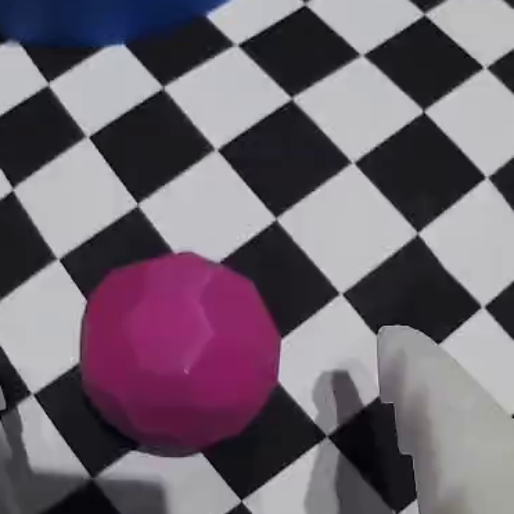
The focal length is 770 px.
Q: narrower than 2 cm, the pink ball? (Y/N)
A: N.
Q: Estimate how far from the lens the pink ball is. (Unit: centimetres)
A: About 10.8 cm.
